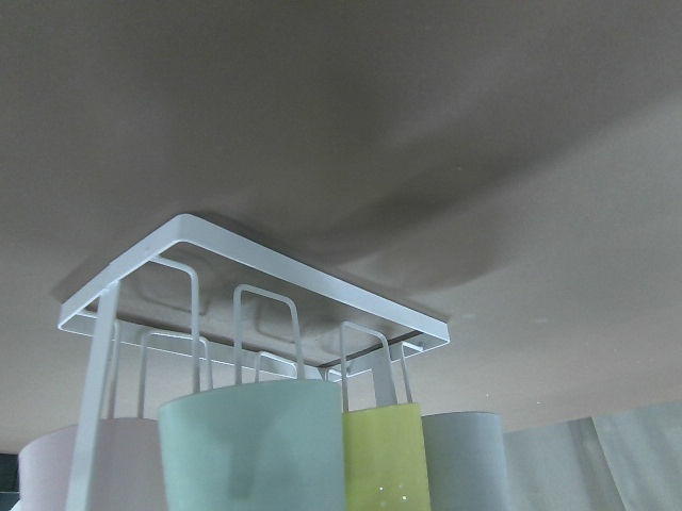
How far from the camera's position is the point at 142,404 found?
0.29 meters

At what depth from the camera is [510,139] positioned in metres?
0.20

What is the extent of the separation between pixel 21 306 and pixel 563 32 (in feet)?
1.02

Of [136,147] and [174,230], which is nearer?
[136,147]

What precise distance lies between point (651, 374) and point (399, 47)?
0.57 meters

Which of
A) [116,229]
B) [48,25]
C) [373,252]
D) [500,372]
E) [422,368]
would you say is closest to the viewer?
[48,25]

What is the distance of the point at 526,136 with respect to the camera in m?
0.20

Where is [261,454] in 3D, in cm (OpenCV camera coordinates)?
(-2.8, 6.9, 17.4)

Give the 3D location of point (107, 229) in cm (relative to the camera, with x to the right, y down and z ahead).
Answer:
(-11.0, -1.4, 23.3)

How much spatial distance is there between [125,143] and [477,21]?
13.0 centimetres

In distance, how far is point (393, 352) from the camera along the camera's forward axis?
1.293 feet

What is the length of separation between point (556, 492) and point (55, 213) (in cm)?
141.8

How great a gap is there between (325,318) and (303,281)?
0.08 meters

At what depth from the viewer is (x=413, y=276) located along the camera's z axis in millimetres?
301

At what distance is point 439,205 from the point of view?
0.778ft

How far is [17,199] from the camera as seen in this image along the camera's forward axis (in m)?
0.21

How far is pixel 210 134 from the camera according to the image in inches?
7.27

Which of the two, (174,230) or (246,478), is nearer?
(246,478)

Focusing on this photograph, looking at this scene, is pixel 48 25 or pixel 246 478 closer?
pixel 48 25

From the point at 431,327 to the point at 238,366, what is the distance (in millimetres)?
157

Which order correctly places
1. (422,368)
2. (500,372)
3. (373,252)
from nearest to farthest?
1. (373,252)
2. (422,368)
3. (500,372)

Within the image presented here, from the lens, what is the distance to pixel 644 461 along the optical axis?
1.21 m

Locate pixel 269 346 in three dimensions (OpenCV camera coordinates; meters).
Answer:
(-0.057, 0.069, 0.386)
